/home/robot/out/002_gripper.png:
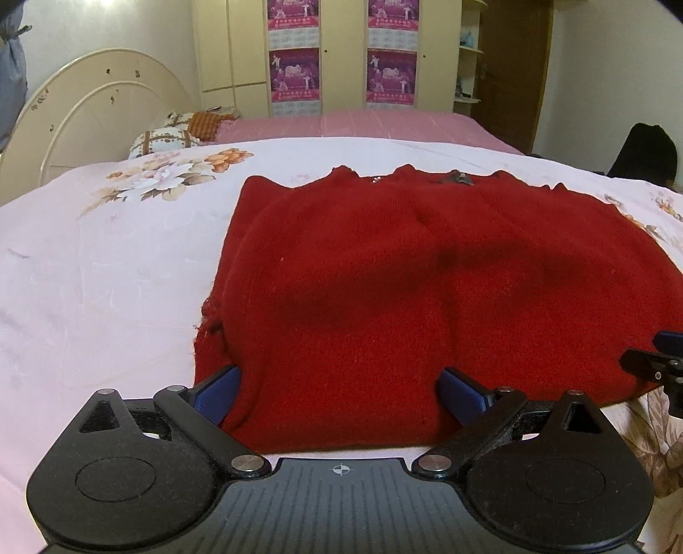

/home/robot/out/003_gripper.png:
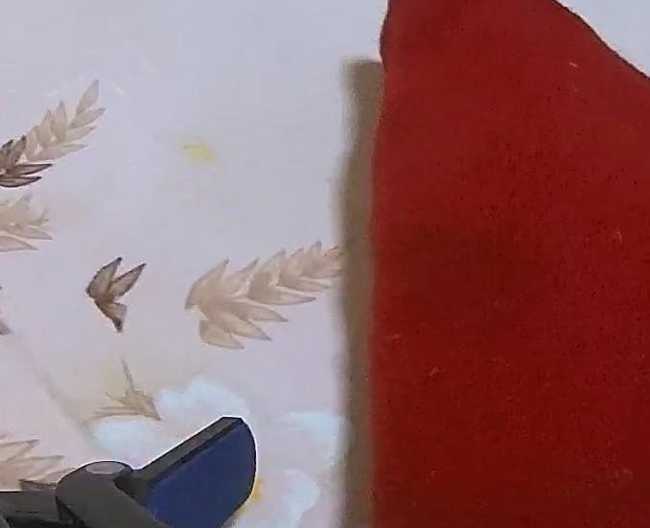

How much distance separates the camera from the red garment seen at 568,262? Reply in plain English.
Somewhere near 13.7 cm.

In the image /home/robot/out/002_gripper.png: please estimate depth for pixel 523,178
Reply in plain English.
Maybe 33.1 cm.

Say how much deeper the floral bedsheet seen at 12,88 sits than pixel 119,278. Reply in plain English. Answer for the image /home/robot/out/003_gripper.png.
I'd say 4.6 cm.

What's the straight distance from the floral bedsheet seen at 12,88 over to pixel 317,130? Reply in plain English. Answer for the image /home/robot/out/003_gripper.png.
It's about 11.8 cm.

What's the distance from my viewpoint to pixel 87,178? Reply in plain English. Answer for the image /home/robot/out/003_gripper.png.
I'd say 22.1 cm.

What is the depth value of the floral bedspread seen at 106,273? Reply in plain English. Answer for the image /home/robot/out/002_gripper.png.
Around 19.5 cm.

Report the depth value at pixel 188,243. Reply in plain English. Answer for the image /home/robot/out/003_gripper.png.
Roughly 20.9 cm.

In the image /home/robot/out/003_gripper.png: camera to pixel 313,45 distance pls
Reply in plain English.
Pixel 313,45 sits about 28.6 cm away.

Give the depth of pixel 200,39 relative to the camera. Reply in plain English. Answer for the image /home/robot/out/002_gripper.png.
Pixel 200,39 sits about 175.2 cm away.

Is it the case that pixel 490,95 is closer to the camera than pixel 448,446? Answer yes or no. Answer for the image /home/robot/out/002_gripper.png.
No

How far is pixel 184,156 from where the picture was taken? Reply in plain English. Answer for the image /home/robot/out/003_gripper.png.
Its depth is about 23.3 cm.

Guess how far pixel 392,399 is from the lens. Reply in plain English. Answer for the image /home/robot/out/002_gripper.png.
Around 12.5 cm.

